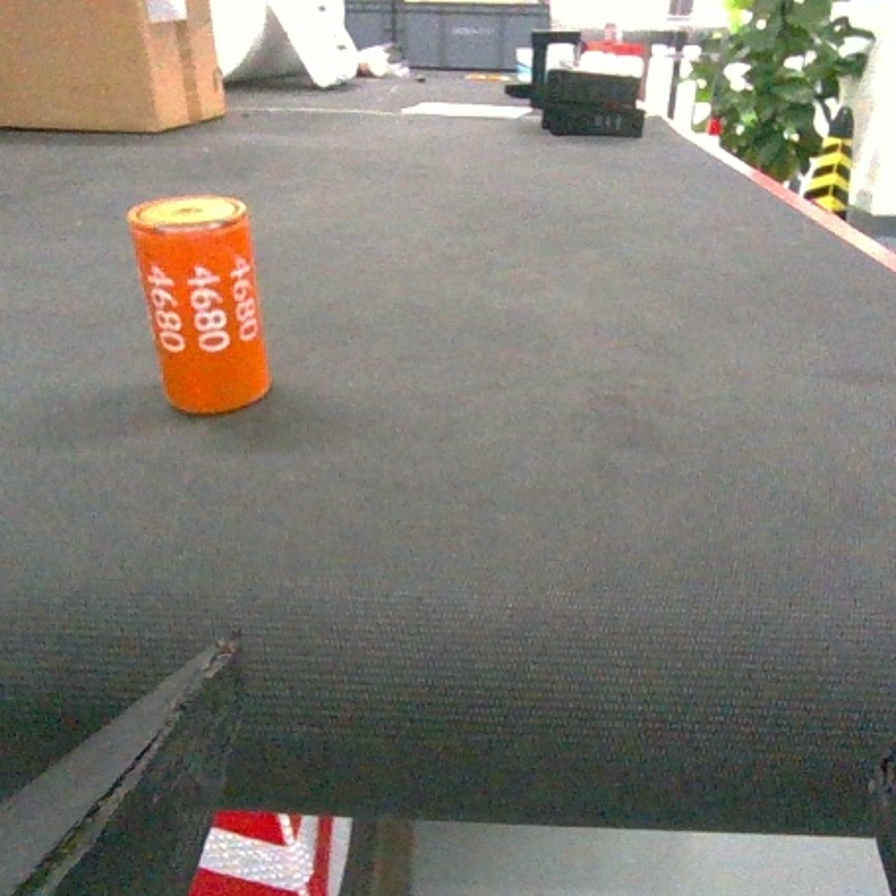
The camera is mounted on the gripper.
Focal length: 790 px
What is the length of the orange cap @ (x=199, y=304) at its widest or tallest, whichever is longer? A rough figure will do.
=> Roughly 91 millimetres.
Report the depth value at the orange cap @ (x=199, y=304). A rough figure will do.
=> About 316 millimetres.
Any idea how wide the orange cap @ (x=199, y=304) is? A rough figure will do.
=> I'd say 44 millimetres.
